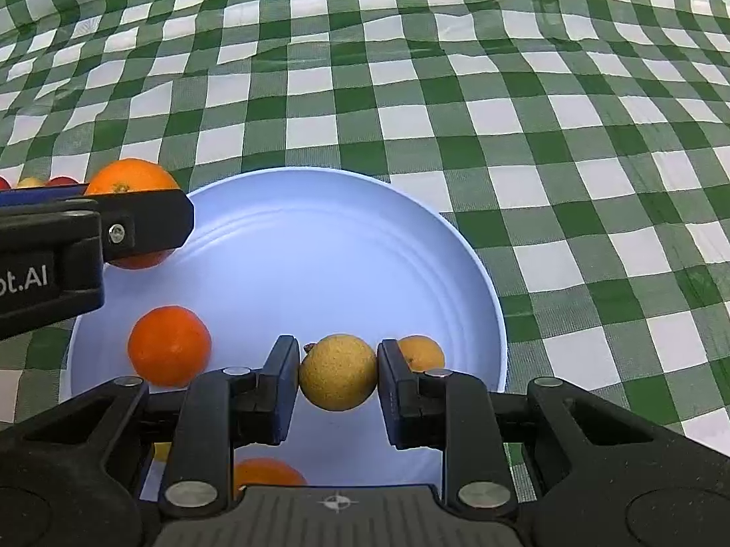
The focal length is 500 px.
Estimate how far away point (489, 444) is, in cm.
7.0
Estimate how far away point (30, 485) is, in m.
0.052
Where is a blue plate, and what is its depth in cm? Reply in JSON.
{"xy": [311, 254], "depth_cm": 25.9}
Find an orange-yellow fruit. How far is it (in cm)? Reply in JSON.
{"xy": [167, 341], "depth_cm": 20.7}
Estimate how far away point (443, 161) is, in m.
0.300
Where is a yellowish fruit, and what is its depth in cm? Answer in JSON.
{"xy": [337, 371], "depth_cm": 12.4}
